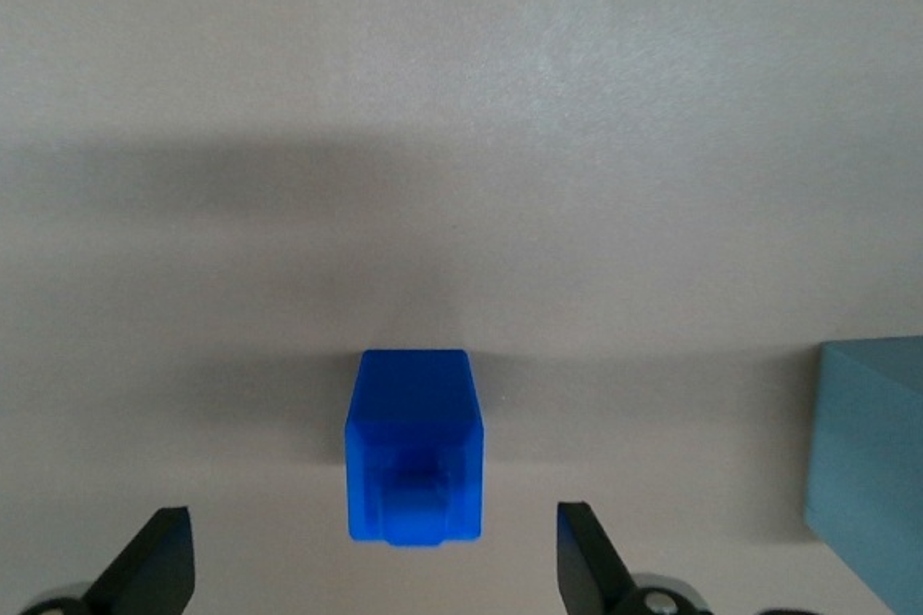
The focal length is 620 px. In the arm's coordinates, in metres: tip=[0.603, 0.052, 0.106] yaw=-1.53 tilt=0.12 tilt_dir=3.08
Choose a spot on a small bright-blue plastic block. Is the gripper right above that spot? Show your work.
Small bright-blue plastic block: pixel (414, 430)
Spot straight below the gripper: (393, 403)
Error right in the image ≈ 0.008 m
Error up in the image ≈ -0.004 m
Image right, in the arm's axes = (cos(yaw), sin(yaw)) = (cos(-1.53), sin(-1.53)) = (0.041, -0.999)
Image up, in the arm's axes = (-sin(yaw), cos(yaw)) = (0.999, 0.041)
Move = error right * image right + error up * image up = 0.008 * (0.041, -0.999) + (-0.004) * (0.999, 0.041) = (-0.004, -0.008) m
Goal = tip + move = (0.603, 0.052) + (-0.004, -0.008) = (0.599, 0.044) m
Length of the move = sqrt((-0.004)^2 + (-0.008)^2) = 0.009 m
Lined up (within 0.02 m)? 0.009 < 0.02, so yes
